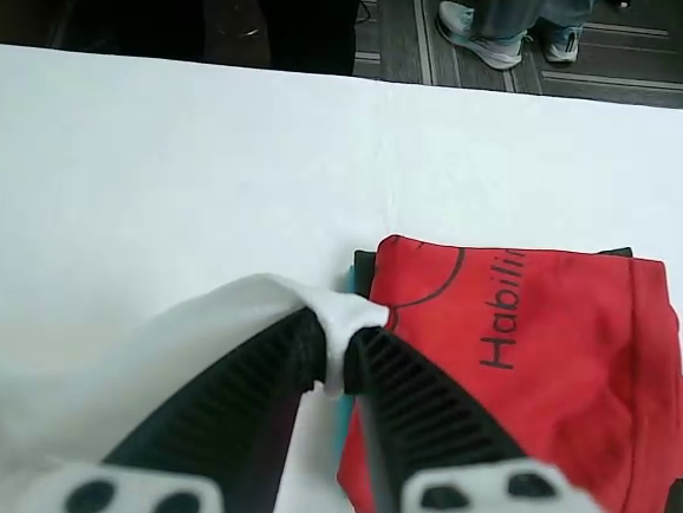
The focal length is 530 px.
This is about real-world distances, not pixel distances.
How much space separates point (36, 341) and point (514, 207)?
1.061 feet

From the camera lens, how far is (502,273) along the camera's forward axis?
298 mm

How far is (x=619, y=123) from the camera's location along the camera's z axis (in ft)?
1.43

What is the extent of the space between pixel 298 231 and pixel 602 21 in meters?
1.62

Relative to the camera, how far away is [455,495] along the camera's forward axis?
2.95 inches

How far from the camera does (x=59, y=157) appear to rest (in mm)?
373

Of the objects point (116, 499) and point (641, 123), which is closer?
point (116, 499)

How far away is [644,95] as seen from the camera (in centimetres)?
145.3

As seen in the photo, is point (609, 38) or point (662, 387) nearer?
point (662, 387)

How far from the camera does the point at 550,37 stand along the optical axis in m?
1.46

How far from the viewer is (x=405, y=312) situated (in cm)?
28.2

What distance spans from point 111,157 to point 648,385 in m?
0.35

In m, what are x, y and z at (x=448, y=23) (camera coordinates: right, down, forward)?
(0.294, -0.641, 1.449)

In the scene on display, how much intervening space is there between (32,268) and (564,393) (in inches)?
12.35

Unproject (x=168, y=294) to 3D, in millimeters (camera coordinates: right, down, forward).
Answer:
(-107, 24, 335)

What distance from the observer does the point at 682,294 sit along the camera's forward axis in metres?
0.37

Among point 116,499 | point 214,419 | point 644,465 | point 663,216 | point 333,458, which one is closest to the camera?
point 116,499

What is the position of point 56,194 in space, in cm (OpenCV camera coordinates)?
(-18.8, -4.1, 35.9)

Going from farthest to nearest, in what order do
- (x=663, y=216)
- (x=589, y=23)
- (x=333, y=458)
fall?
(x=589, y=23)
(x=663, y=216)
(x=333, y=458)

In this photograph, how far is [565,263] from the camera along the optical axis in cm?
29.9

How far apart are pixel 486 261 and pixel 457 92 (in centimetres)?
19.2

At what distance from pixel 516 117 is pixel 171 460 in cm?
40.8

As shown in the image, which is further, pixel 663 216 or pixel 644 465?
pixel 663 216
